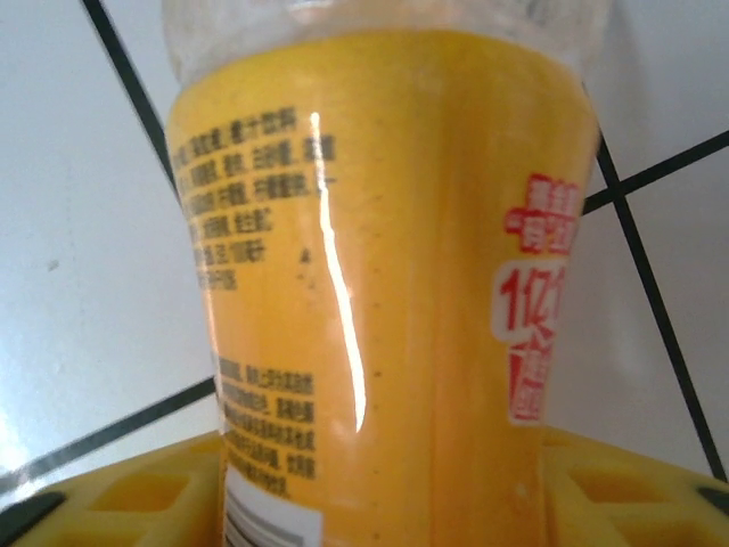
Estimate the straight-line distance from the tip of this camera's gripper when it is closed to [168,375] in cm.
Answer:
5.0

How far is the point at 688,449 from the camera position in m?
0.127

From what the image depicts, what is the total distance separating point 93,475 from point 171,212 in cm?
5.6

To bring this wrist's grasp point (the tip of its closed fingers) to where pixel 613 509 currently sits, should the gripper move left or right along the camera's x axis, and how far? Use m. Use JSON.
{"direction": "right", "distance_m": 0.030}

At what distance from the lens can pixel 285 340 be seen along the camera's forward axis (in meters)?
0.052

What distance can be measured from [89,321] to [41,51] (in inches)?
2.32

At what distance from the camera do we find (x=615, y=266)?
11.9 centimetres

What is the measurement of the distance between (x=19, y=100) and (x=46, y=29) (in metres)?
0.016

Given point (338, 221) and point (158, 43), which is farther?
point (158, 43)

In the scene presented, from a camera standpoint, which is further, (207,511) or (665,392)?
(665,392)

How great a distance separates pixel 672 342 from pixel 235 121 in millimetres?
129

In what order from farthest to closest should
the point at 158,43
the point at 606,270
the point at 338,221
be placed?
the point at 606,270
the point at 158,43
the point at 338,221

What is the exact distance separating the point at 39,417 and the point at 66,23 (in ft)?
0.285

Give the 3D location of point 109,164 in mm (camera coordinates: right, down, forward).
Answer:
(-56, -25, 99)

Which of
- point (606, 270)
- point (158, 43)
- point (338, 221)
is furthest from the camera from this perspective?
point (606, 270)

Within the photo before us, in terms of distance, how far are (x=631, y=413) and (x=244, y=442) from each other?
11.1 cm

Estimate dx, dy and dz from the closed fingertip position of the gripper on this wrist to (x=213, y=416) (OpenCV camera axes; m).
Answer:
(-0.038, -0.002, 0.013)

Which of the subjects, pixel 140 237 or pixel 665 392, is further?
pixel 665 392

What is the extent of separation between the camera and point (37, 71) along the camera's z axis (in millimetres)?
96

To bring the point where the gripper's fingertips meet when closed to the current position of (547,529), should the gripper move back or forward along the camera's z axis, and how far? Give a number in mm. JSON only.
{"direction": "back", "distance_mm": 35}

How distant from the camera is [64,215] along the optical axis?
9.8 cm

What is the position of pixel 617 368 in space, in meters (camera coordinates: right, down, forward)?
(0.069, 0.025, 0.121)

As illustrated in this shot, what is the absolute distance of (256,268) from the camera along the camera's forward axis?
0.053m

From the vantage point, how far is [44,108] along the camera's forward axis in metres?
0.096

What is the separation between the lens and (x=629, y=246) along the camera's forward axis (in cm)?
12.0

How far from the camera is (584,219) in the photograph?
117 millimetres

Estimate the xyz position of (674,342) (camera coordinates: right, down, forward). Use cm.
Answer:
(8.6, 1.8, 12.4)
